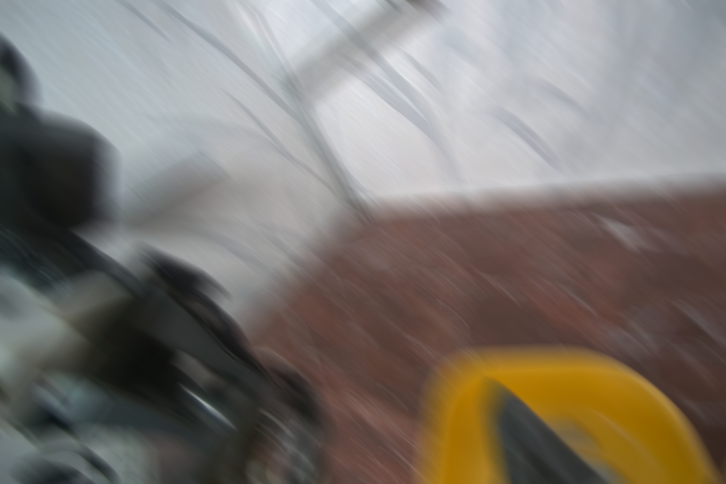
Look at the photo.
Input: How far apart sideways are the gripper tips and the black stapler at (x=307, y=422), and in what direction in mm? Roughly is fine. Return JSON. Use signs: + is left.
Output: {"left_mm": 40}
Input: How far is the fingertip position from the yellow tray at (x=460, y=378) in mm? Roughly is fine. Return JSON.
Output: {"result_mm": 196}
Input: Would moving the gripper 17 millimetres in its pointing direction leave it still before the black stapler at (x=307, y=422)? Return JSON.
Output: {"result": true}
